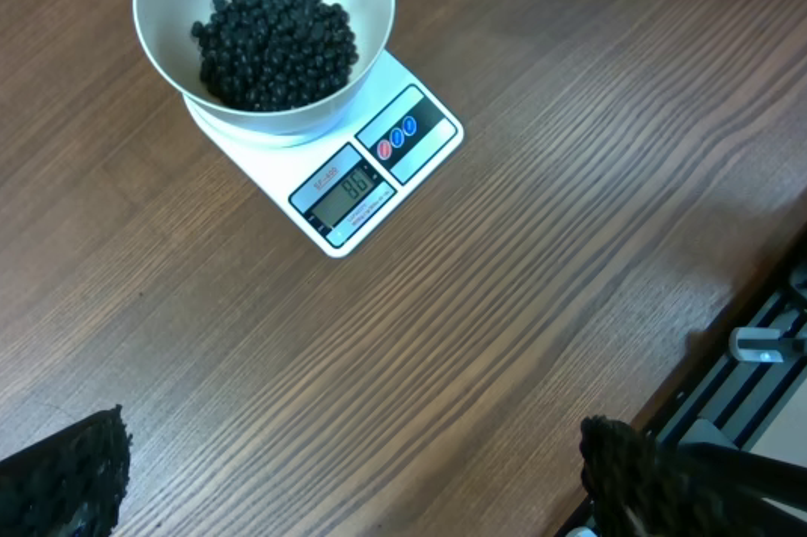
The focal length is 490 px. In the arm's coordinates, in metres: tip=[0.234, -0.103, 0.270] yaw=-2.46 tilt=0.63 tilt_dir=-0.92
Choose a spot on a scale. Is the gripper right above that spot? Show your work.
Scale: pixel (340, 177)
Spot straight below the gripper: (357, 375)
Offset right in the image: about -0.015 m
Offset up in the image: about 0.150 m
Image right, in the arm's axes = (cos(yaw), sin(yaw)) = (cos(-2.46), sin(-2.46)) = (-0.777, -0.630)
Image up, in the arm's axes = (-sin(yaw), cos(yaw)) = (0.630, -0.777)
Move = offset right * image right + offset up * image up = -0.015 * (-0.777, -0.630) + 0.150 * (0.630, -0.777) = (0.106, -0.107) m
Target = tip + move = (0.234, -0.103) + (0.106, -0.107) = (0.340, -0.210) m
Distance to move = sqrt(0.106^2 + (-0.107)^2) = 0.151 m
Lined up (within 0.02 m)? 0.151 >= 0.02, so no
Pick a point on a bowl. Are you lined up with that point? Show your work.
Bowl: pixel (282, 122)
Spot straight below the gripper: (357, 375)
Offset right in the image: about -0.051 m
Offset up in the image: about 0.162 m
Image right, in the arm's axes = (cos(yaw), sin(yaw)) = (cos(-2.46), sin(-2.46)) = (-0.777, -0.630)
Image up, in the arm's axes = (-sin(yaw), cos(yaw)) = (0.630, -0.777)
Move = offset right * image right + offset up * image up = -0.051 * (-0.777, -0.630) + 0.162 * (0.630, -0.777) = (0.142, -0.094) m
Target = tip + move = (0.234, -0.103) + (0.142, -0.094) = (0.376, -0.197) m
Distance to move = sqrt(0.142^2 + (-0.094)^2) = 0.170 m
Lined up (within 0.02 m)? 0.170 >= 0.02, so no
